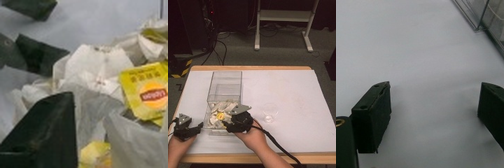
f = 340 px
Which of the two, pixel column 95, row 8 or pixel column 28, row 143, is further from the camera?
pixel column 95, row 8

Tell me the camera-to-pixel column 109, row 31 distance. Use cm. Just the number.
21.4

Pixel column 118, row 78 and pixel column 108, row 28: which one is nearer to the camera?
pixel column 118, row 78

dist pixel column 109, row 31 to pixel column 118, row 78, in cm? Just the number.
5.0

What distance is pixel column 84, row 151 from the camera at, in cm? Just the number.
13.9

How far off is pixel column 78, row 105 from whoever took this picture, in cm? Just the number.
16.1

